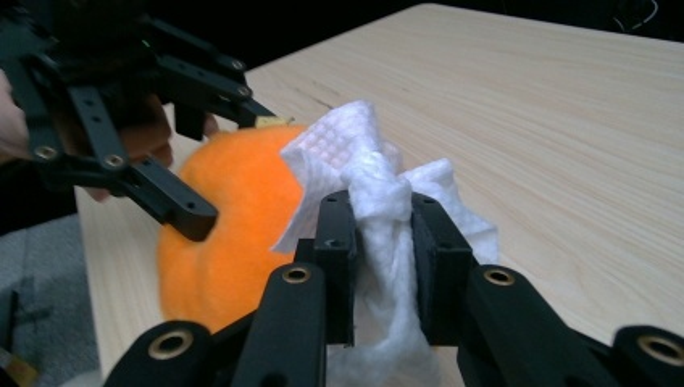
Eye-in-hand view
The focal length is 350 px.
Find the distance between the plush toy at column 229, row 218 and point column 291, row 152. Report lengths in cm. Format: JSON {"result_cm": 3.8}
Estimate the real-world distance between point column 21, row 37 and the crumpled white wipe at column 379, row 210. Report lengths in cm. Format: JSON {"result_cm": 17.4}
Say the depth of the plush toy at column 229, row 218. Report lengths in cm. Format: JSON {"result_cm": 13.4}
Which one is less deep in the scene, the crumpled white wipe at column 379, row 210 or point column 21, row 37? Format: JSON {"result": "crumpled white wipe at column 379, row 210"}
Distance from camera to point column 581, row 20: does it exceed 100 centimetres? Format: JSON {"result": true}
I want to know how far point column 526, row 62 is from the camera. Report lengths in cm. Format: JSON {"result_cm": 40.3}
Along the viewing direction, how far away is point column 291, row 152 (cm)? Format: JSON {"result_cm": 12.0}
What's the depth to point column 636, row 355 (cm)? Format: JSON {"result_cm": 5.1}
